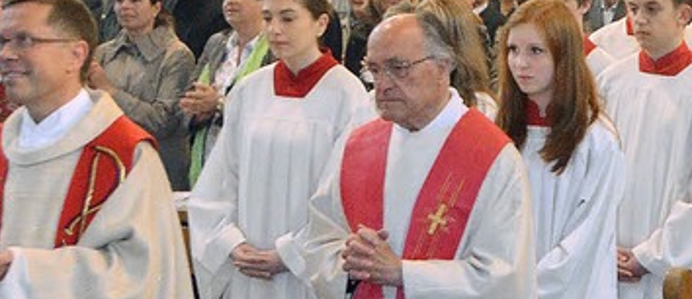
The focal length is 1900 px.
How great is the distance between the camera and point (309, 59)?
19.9 feet

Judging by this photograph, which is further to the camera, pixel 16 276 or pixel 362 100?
pixel 362 100

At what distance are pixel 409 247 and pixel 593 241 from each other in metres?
0.72

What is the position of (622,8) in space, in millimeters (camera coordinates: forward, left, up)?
(11114, -1618, 823)

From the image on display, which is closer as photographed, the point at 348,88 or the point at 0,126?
the point at 0,126

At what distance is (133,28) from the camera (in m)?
7.82

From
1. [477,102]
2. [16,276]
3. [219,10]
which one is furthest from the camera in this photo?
[219,10]

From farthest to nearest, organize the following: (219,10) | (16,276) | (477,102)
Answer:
(219,10)
(477,102)
(16,276)

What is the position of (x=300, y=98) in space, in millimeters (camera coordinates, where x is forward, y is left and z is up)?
(6064, 147, 162)

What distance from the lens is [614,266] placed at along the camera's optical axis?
5.25m

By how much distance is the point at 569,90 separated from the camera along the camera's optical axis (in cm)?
509

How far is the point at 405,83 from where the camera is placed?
176 inches

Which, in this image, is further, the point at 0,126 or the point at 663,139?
the point at 663,139

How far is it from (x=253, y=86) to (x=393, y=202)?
1671 millimetres

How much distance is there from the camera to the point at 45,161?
430 cm

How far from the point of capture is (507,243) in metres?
4.45

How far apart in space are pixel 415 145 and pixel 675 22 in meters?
1.89

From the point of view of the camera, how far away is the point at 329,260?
184 inches

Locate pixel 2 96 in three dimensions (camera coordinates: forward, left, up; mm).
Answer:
(4897, 887, 136)

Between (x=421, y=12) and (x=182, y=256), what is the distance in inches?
32.6

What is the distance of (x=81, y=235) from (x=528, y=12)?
58.5 inches

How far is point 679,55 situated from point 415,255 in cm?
199

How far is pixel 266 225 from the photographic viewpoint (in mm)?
6070
